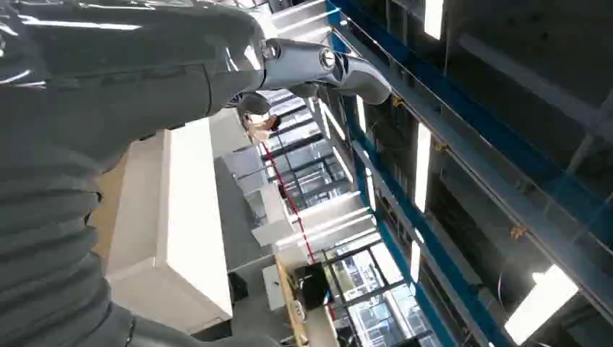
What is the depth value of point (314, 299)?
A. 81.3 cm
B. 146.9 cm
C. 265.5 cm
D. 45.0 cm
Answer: C
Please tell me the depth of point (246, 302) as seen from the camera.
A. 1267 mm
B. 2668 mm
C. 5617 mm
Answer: B
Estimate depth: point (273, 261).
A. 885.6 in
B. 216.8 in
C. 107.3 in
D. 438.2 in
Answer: C
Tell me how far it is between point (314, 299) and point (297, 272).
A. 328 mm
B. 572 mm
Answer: A
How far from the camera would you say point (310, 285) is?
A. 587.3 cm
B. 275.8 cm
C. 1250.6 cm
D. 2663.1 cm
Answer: B
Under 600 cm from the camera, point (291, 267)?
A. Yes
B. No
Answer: A
